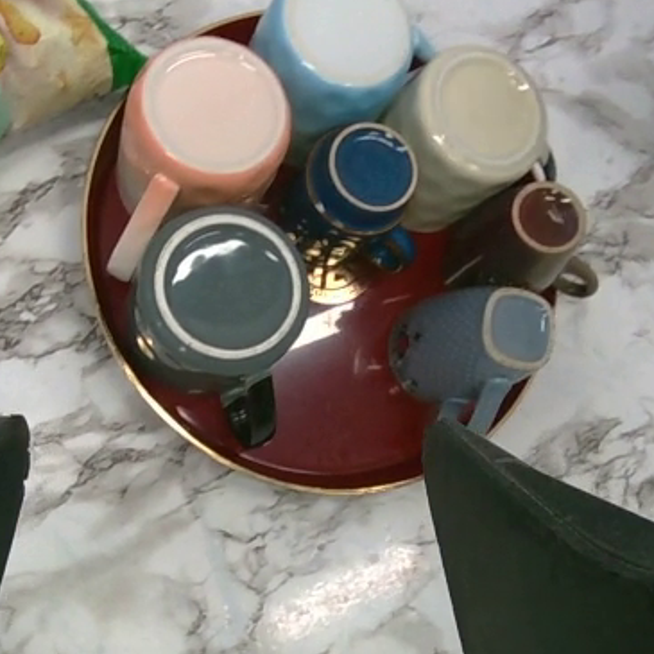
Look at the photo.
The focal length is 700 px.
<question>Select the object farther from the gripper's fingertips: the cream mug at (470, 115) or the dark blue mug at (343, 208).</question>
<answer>the cream mug</answer>
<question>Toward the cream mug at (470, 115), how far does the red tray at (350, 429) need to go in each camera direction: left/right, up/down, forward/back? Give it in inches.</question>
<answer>right: 2.4 in, up: 7.0 in, back: 1.6 in</answer>
